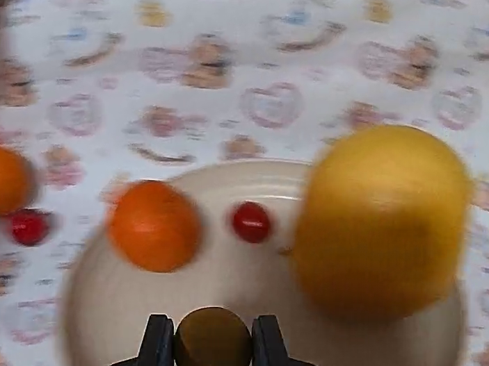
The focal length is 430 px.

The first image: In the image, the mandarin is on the left.
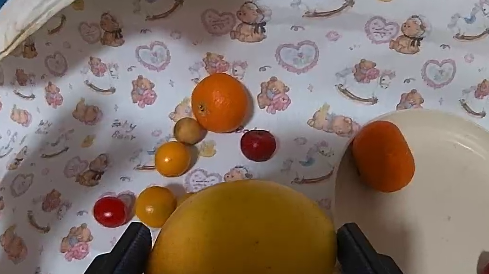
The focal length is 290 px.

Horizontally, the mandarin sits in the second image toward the right.
